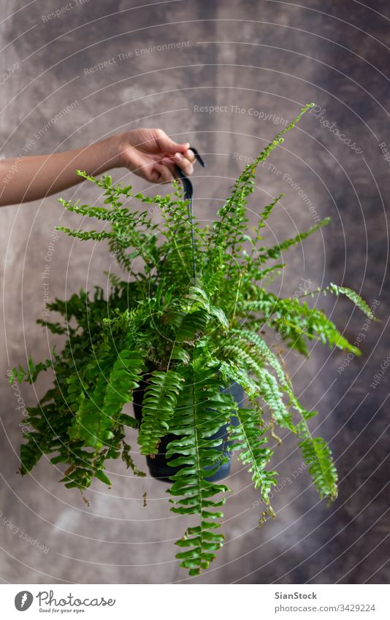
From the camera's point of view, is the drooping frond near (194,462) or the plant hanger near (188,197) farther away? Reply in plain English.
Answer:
Depth comparison of the plant hanger near (188,197) and the drooping frond near (194,462): the farther is the plant hanger.
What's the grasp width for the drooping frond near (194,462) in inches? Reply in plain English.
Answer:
A grasp on the drooping frond near (194,462) requires a jaw opening of about 2.5 inches.
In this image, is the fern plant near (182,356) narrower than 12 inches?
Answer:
No.
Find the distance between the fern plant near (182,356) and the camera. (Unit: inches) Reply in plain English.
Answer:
The image puts the fern plant near (182,356) at a depth of 44.0 inches.
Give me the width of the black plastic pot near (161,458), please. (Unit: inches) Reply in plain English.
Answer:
The black plastic pot near (161,458) is roughly 5.3 inches across.
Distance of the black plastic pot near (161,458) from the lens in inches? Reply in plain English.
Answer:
The distance between the lens and the black plastic pot near (161,458) is 48.4 inches.
